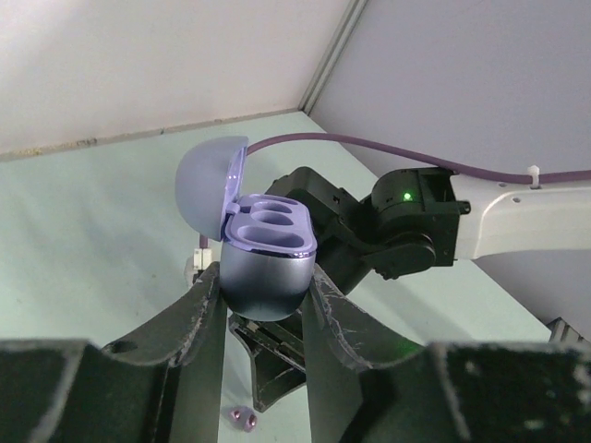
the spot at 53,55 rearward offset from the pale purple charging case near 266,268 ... 37.7 cm
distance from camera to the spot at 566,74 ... 69.5 cm
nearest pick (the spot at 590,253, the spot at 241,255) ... the spot at 241,255
